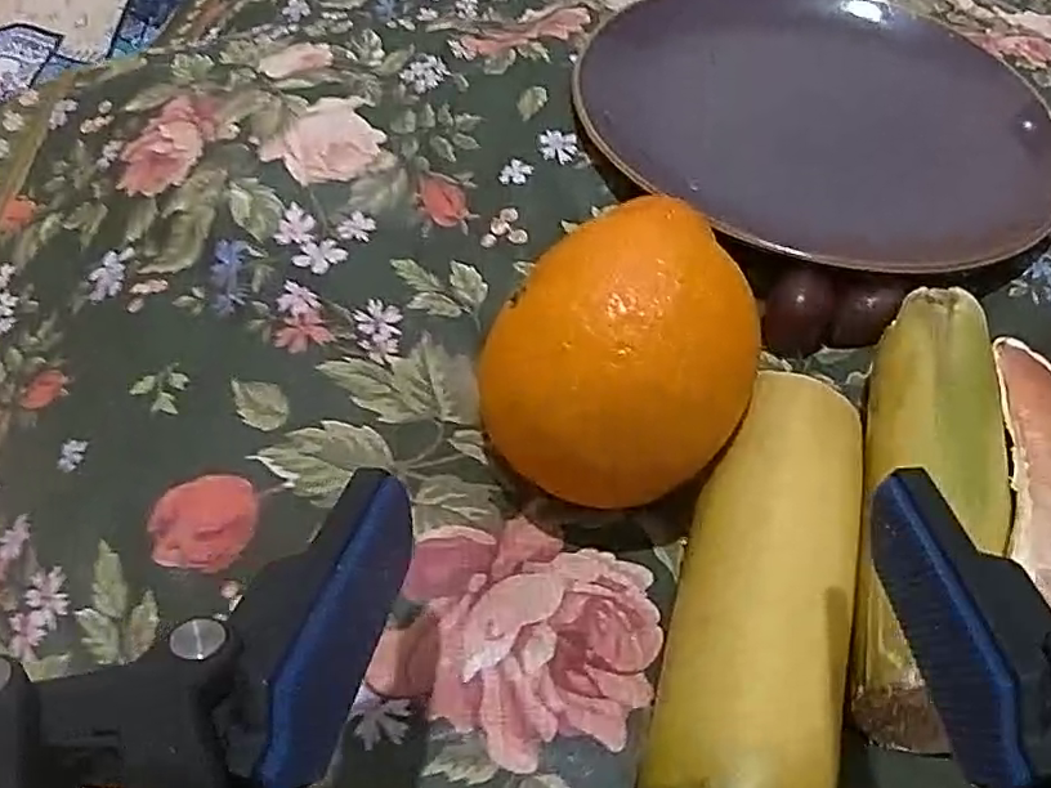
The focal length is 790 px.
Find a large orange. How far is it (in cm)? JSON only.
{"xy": [616, 372], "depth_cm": 15.0}
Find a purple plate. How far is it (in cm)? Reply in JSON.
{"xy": [823, 122], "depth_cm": 30.2}
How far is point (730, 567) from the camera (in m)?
0.14
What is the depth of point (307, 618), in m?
0.07
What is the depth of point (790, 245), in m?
0.23
